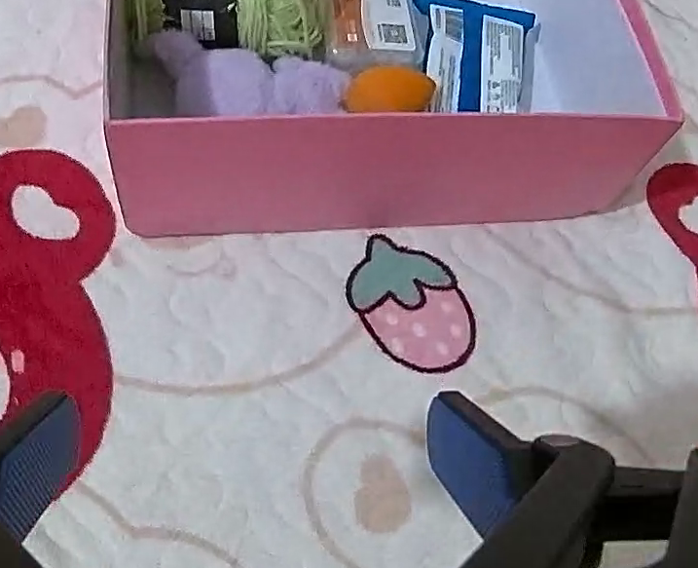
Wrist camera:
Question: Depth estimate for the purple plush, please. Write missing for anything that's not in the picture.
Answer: 0.373 m

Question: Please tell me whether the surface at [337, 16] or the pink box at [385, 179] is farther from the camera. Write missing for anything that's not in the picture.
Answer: The surface at [337, 16]

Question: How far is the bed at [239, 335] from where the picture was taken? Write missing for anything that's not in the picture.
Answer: 0.368 m

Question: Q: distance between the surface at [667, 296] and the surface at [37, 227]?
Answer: 0.370 m

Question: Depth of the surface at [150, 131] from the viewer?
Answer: 0.287 m

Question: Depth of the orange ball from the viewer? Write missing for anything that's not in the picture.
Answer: 0.394 m

